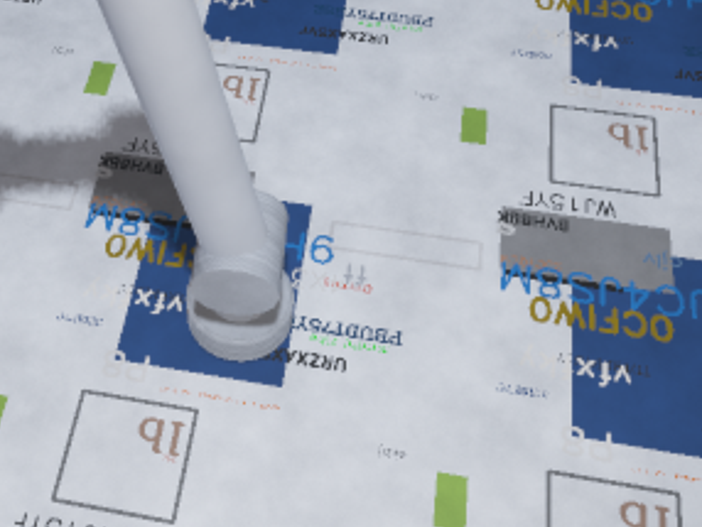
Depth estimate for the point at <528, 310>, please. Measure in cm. 85.5cm
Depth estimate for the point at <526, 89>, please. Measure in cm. 97.8cm
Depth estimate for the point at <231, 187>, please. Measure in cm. 64.4cm
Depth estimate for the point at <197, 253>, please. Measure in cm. 72.1cm
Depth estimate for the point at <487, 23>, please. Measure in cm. 102.0cm
